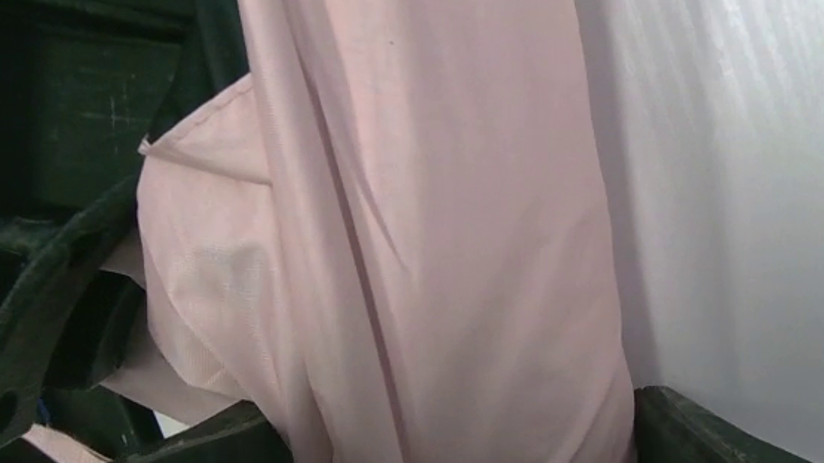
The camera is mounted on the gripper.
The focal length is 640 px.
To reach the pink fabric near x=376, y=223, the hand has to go left.
